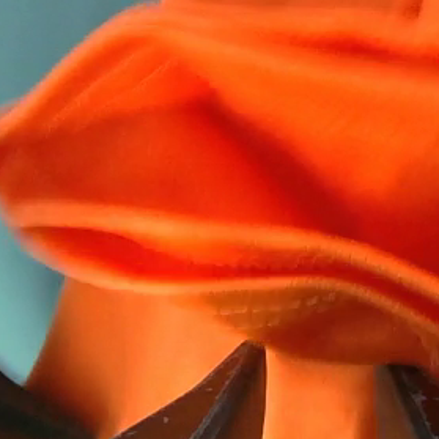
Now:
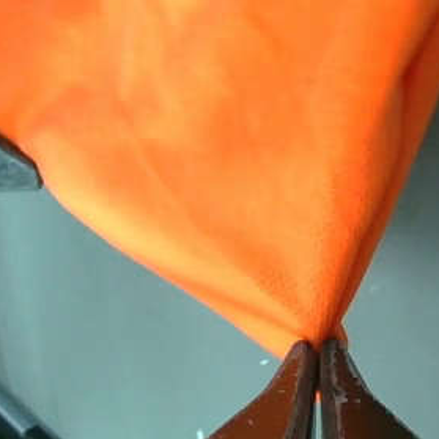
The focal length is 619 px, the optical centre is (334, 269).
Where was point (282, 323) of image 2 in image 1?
moved
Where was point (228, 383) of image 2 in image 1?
out of view
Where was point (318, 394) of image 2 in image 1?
on the gripper
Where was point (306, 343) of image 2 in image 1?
on the gripper
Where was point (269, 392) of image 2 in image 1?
on the gripper
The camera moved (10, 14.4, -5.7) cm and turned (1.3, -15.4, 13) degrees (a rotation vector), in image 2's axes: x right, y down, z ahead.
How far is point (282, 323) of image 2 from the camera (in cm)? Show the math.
Same point in image 1: it moved, so can't triangulate
Depth by eye ≈ 16.0 cm
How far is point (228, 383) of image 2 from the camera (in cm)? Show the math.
Same point in image 1: out of view, so can't triangulate
Depth by eye ≈ 29.8 cm
